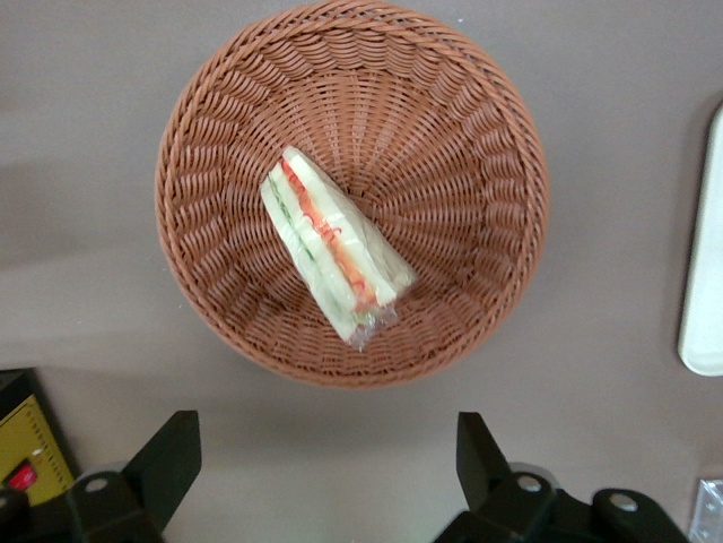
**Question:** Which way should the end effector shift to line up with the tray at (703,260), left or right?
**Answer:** Confirmed: right.

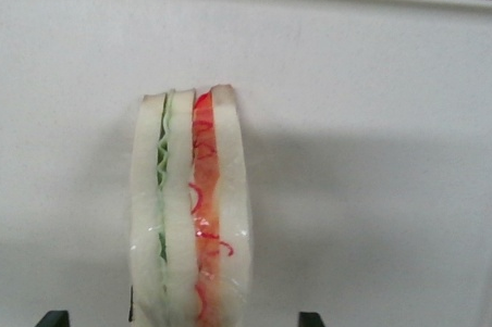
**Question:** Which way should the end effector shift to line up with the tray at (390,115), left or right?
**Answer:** Confirmed: right.

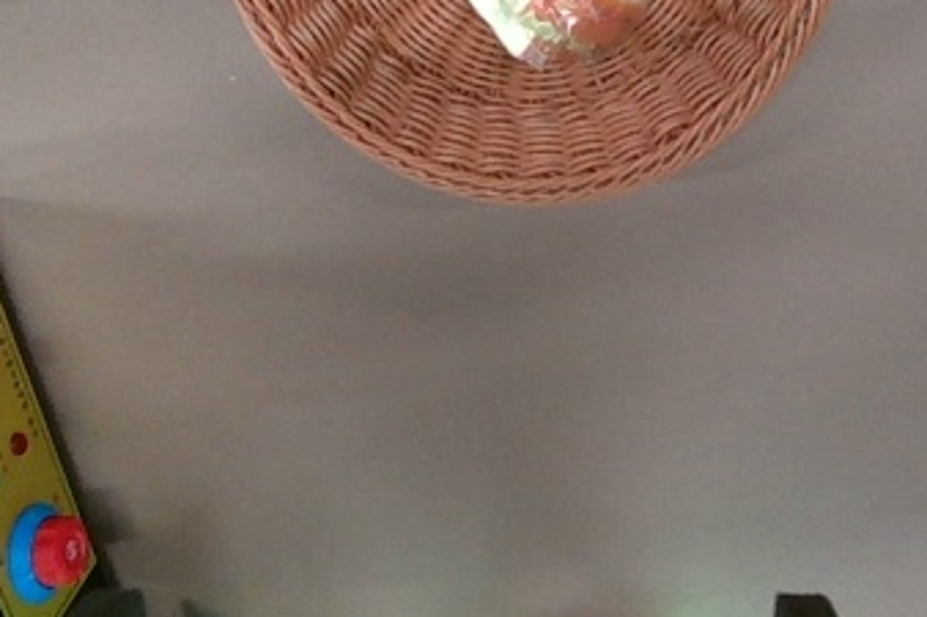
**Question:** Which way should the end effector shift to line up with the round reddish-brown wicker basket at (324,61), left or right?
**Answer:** Confirmed: left.

